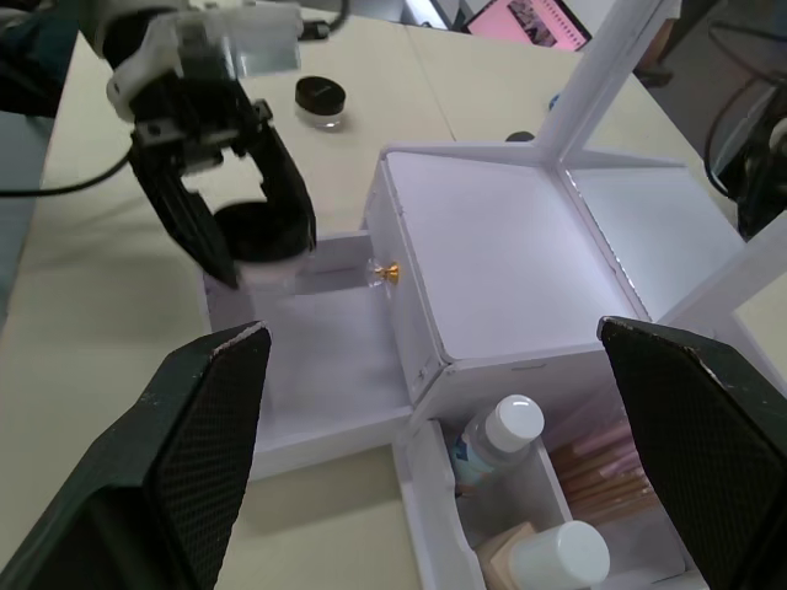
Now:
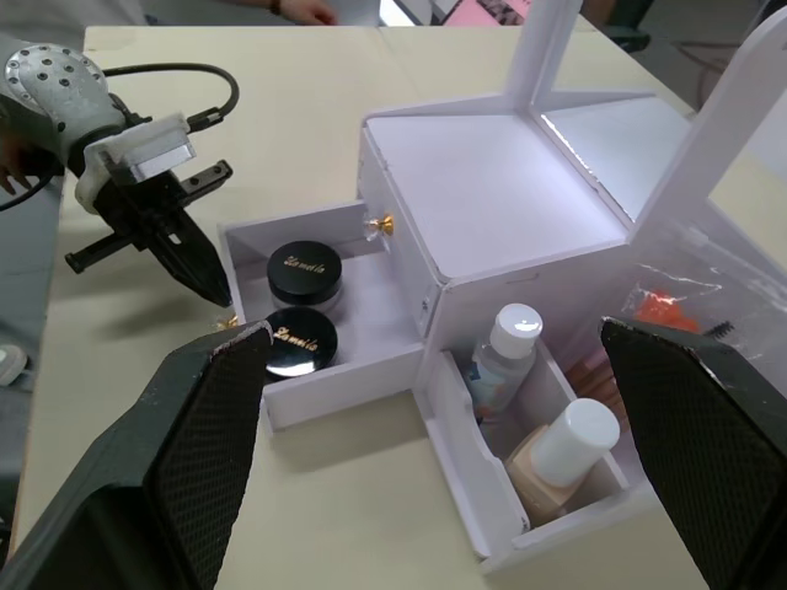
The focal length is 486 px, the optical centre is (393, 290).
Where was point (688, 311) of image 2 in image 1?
hidden
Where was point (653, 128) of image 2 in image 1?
[680, 206]
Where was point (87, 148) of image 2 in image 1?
moved
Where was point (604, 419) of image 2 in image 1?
[594, 548]
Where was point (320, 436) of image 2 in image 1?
[288, 485]
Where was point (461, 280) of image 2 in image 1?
[466, 365]
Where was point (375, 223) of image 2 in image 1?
[380, 270]
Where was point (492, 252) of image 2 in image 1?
[501, 333]
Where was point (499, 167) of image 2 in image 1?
[519, 230]
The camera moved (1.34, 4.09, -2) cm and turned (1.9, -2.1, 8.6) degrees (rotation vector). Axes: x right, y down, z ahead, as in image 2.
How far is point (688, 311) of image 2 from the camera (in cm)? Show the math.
Match in image 1: hidden, so can't triangulate
Depth by eye ≈ 28.3 cm
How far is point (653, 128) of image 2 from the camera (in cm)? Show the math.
Match in image 1: (680, 206)
Lens distortion: small
Corrected for the turn = (680, 206) rotated by (-1.9, 2.1, -8.6) degrees = (687, 177)
Disparity in y = 177 - 128 = 49 px
Pixels from centre = 177 - 290 = -113 px
Depth = (focal length * move down - pixels from centre * move ahead) / disparity = (486 * 4.09 - (-113) * (-2)) / 49 = (1987.74 - 226) / 49 = 1761.74 / 49 = 36.0 cm
